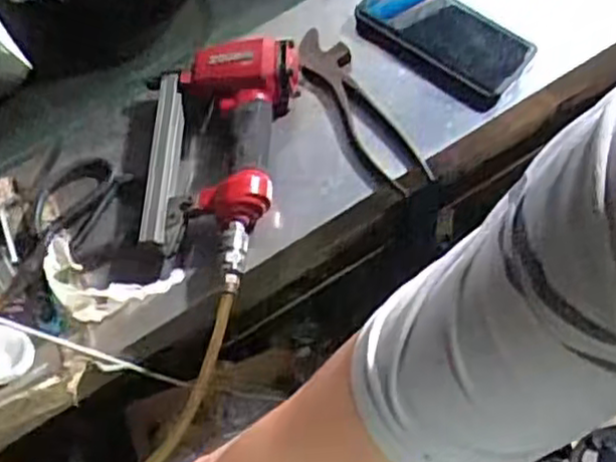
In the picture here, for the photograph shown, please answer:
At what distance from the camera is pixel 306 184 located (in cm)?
69.9

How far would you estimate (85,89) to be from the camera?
2.622 ft

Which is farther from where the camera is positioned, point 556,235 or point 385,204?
point 385,204

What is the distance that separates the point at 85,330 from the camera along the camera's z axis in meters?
0.642

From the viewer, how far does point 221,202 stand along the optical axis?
0.668m

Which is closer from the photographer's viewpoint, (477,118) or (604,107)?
(604,107)

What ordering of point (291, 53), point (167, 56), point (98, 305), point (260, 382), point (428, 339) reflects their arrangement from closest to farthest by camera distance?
point (428, 339), point (98, 305), point (291, 53), point (167, 56), point (260, 382)

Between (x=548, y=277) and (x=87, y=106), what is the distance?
1.935 feet

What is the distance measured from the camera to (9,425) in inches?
24.13

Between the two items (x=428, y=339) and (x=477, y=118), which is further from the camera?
(x=477, y=118)

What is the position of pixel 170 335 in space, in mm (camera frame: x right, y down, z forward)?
(-122, 93, 668)

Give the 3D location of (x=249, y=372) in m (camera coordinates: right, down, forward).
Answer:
(-0.085, 0.206, 1.092)

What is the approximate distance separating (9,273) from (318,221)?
27.9 cm

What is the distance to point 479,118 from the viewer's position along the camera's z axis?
0.703 meters

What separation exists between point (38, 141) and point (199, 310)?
259 mm

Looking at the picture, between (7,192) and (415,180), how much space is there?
388 mm

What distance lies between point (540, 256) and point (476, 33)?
46.6 centimetres

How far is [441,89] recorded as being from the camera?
0.729 meters

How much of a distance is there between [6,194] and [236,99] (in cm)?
23.7

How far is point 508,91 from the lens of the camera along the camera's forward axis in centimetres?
71.1

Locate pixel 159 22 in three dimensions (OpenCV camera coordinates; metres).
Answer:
(-0.169, -0.237, 0.853)

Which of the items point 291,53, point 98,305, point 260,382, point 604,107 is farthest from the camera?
point 260,382

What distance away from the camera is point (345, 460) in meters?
0.352
